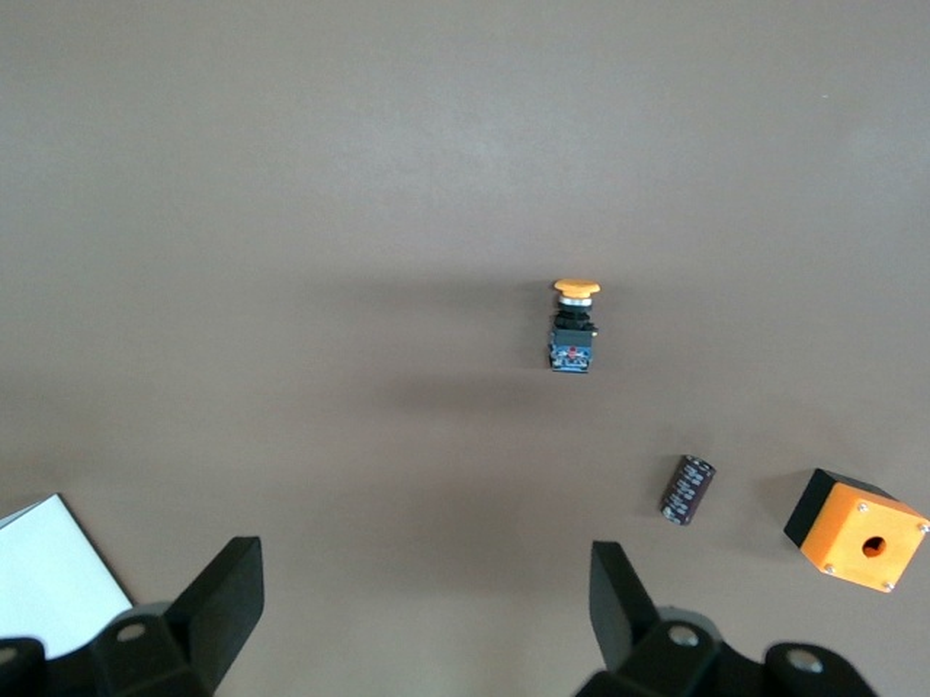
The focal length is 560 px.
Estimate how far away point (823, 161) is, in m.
0.482
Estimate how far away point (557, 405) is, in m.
0.540
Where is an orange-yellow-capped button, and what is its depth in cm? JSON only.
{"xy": [574, 327], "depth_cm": 49.5}
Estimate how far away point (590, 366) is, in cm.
53.0
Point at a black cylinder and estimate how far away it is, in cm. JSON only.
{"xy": [686, 490], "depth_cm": 53.5}
